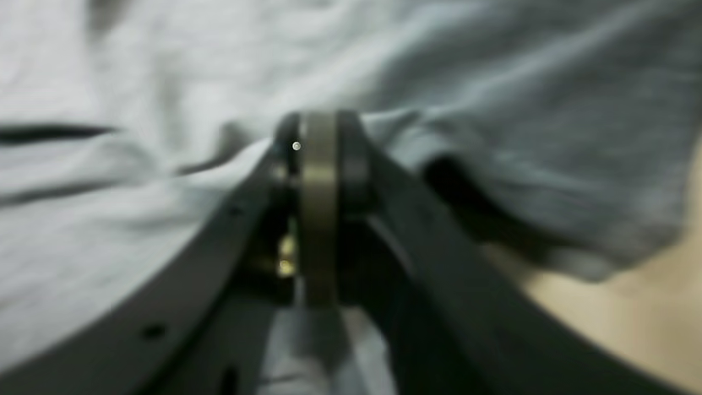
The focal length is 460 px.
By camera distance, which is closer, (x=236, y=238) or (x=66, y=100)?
(x=236, y=238)

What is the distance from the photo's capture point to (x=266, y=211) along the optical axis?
86 millimetres

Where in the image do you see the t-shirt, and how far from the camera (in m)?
[208, 35], 0.231 m

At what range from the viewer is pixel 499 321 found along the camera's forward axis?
0.203 feet

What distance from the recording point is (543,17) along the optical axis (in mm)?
186

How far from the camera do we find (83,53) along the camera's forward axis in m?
0.253

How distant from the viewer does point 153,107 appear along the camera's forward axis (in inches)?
9.32

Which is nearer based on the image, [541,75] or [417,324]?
[417,324]

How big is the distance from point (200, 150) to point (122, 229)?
64 mm

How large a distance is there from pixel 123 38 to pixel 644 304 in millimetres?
273

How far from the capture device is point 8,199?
0.866ft

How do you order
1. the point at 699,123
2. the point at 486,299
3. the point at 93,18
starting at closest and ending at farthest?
the point at 486,299 < the point at 699,123 < the point at 93,18

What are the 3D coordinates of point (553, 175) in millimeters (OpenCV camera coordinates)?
(76, -9, 179)

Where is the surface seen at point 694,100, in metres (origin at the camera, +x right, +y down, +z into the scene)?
(0.124, -0.036, 0.171)

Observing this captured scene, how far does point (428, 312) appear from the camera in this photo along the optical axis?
67 millimetres

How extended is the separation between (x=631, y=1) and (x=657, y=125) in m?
0.049

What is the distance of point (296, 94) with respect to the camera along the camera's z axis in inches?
8.41

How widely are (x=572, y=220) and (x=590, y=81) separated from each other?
5.4 cm
